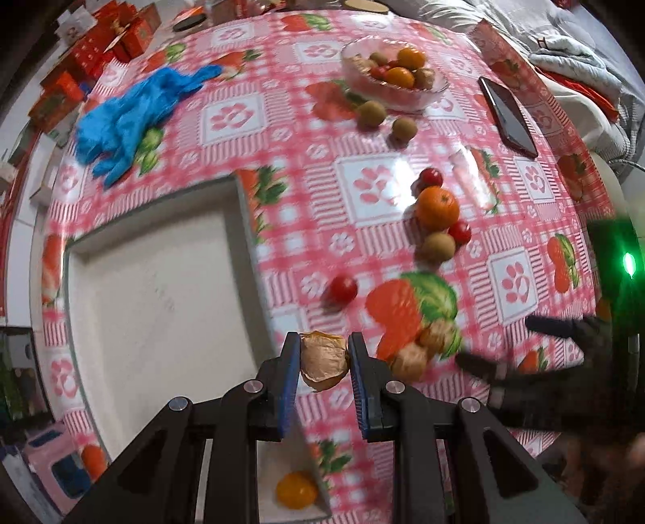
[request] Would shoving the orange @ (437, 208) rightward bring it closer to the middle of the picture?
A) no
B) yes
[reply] A
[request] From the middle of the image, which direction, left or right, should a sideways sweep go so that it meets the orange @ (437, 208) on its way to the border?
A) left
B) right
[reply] B
